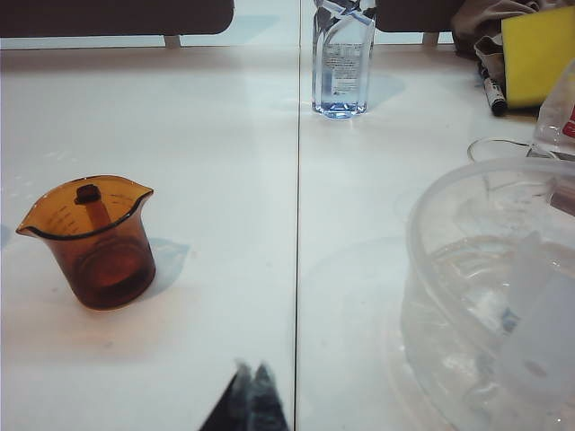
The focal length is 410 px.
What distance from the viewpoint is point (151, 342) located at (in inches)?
9.11

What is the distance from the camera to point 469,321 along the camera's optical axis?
0.172 meters

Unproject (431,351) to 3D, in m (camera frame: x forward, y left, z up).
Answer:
(0.211, -0.072, -0.071)

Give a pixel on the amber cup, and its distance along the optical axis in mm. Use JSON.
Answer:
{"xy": [94, 243], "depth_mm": 215}

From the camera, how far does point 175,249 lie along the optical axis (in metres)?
0.290

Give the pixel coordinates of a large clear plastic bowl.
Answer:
(494, 297)

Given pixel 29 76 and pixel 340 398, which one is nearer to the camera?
pixel 340 398

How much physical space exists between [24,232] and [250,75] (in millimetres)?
395

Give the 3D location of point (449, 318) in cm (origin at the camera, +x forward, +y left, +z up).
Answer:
(17.6, -6.7, -4.5)

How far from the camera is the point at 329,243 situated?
29.2 cm

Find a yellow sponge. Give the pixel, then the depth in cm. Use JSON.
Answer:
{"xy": [538, 54], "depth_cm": 42.9}

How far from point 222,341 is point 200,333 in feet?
0.047

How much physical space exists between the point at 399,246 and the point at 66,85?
478 millimetres

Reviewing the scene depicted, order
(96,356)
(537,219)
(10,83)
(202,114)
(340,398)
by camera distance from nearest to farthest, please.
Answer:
(340,398)
(96,356)
(537,219)
(202,114)
(10,83)

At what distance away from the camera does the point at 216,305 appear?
251mm

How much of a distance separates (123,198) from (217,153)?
0.502 ft

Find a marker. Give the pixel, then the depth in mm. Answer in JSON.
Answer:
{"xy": [493, 94], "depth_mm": 456}

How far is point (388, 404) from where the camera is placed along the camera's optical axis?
0.661 feet

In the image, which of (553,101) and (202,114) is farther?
(202,114)

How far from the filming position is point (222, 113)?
18.11 inches

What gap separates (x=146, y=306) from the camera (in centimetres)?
25.1
